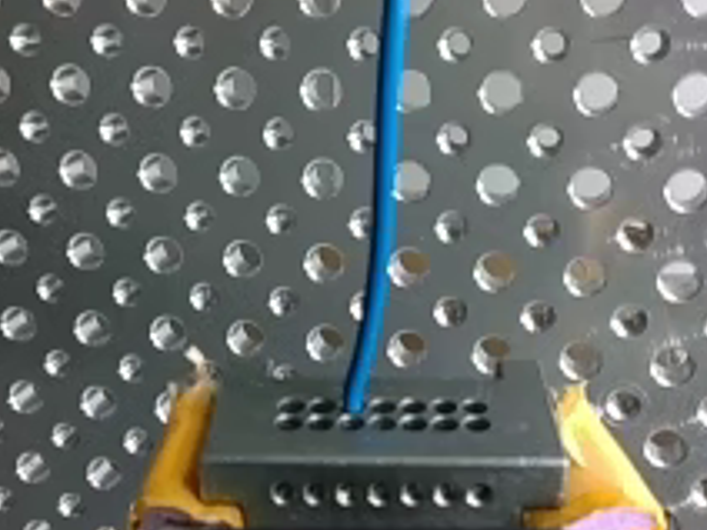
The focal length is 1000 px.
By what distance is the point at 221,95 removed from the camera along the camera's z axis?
0.755 ft

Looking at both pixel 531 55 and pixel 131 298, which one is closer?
pixel 531 55

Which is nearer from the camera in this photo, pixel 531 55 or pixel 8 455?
pixel 531 55

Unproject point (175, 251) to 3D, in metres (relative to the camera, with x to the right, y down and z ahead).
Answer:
(-0.043, -0.003, 0.245)

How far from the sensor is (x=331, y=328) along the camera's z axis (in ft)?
0.789

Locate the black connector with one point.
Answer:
(385, 445)

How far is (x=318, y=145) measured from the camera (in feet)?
0.749

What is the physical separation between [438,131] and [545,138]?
24 millimetres

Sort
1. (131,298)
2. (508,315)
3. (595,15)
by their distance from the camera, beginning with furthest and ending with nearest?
1. (131,298)
2. (508,315)
3. (595,15)

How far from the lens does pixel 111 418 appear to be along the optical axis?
0.848 ft

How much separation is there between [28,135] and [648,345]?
6.04 inches

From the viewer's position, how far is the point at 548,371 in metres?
0.232

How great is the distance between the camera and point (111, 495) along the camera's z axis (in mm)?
265

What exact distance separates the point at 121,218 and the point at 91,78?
3.4 centimetres

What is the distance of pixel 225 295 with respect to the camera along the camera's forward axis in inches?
9.56

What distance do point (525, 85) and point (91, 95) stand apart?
3.94 inches

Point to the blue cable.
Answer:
(385, 105)

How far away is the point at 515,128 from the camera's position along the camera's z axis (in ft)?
0.716

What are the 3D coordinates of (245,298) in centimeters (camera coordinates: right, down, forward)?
(-2.6, 0.8, 24.2)
